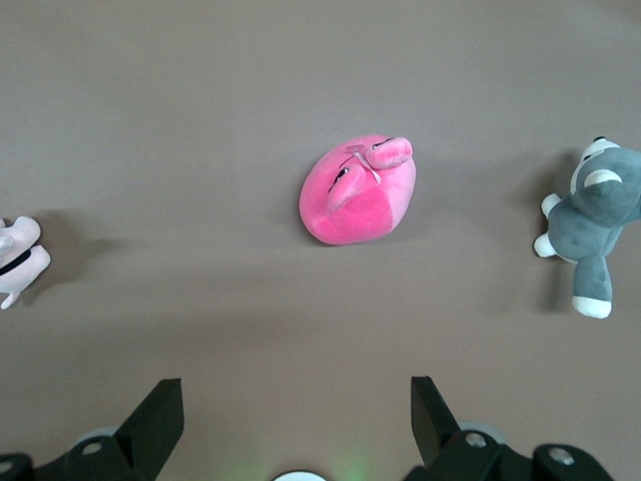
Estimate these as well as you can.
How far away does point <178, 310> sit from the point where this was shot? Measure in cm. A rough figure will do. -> Roughly 66 cm.
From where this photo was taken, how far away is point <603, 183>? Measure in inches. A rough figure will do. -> Roughly 21 in.
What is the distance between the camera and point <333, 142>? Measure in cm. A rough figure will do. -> Roughly 65 cm.
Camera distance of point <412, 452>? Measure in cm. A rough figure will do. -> Roughly 72 cm.
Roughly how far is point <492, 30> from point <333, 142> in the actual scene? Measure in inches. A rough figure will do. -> Roughly 13 in.
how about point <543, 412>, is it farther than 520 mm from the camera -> Yes.
